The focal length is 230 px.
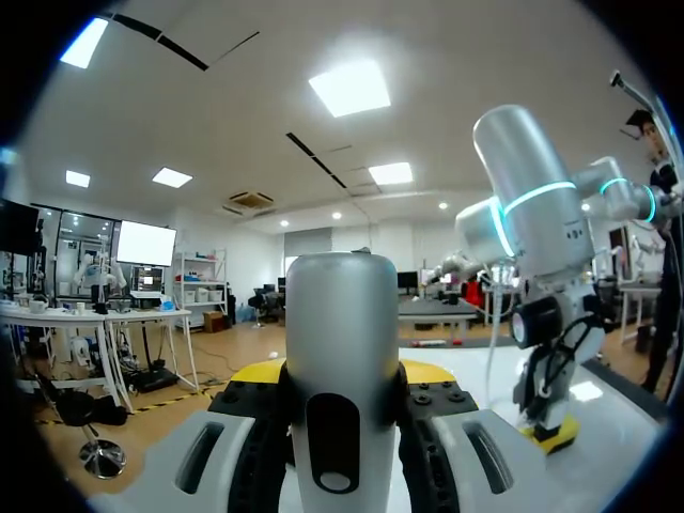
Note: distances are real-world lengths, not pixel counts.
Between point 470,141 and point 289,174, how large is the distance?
8.647 feet

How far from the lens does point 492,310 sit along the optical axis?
13.249ft

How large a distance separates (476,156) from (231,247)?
532.7 centimetres

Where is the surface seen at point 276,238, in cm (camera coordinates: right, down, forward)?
(-202.3, -72.9, 620.3)

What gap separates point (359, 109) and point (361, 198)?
92.54 inches

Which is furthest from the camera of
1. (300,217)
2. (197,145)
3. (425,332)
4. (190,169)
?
(300,217)

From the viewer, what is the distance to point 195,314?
3.864 m

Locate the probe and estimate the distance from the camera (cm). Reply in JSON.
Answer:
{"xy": [342, 342], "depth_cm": 7.6}

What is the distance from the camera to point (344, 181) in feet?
11.665

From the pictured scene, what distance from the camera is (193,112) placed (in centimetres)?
151.3

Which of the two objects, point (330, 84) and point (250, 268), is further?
point (250, 268)

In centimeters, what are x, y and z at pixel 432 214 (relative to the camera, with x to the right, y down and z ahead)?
(195.2, -115.5, 486.7)

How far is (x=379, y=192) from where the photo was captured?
157.63 inches

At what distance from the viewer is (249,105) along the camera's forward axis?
1648mm

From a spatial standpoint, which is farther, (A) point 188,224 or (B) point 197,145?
(A) point 188,224

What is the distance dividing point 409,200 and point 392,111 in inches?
93.35

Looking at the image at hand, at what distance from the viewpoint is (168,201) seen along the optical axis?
11.265ft

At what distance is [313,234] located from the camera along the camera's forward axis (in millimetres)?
5777
